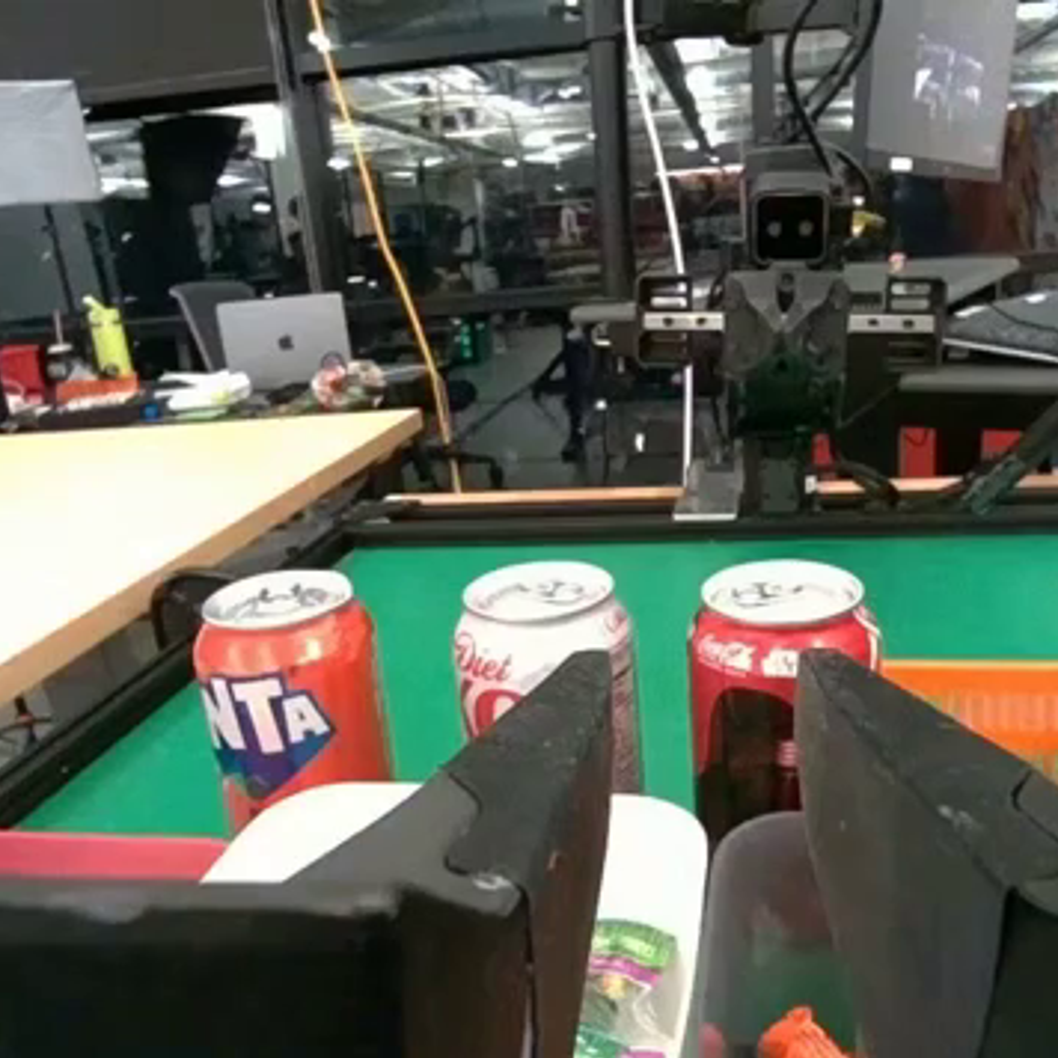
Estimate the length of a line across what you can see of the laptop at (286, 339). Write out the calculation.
Real size ≈ 29.7 cm
Edge pixels: (225, 350), (345, 330)
Size in pixels = √((345 − 225)² + (350 − 330)²) = 122 px
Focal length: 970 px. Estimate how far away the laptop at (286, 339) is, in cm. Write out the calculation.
Depth = focal length × real size / size in pixels = 970 × 29.7 / 122 = 236.1 cm
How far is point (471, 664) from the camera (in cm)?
32.9
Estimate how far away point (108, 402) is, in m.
2.161
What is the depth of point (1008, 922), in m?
0.062
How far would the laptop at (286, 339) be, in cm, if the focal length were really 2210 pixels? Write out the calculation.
Depth = focal length × real size / size in pixels = 2210 × 29.7 / 122 = 538.0 cm
